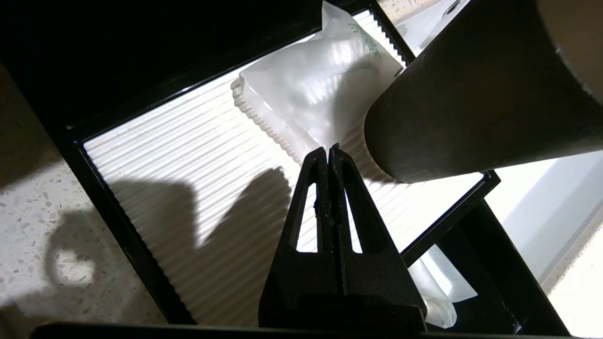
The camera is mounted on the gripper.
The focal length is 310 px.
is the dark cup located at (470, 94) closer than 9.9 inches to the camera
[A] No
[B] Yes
B
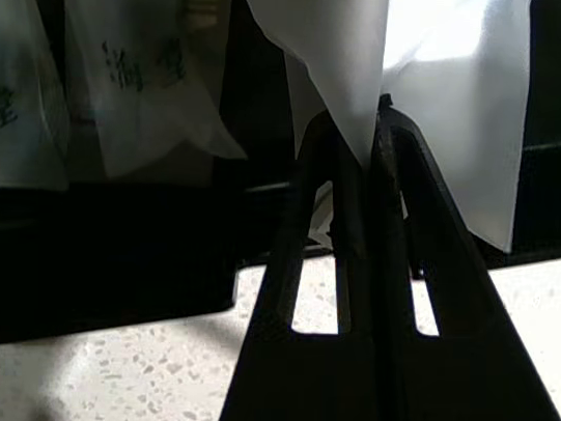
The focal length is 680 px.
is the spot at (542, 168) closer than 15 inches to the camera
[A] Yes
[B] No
A
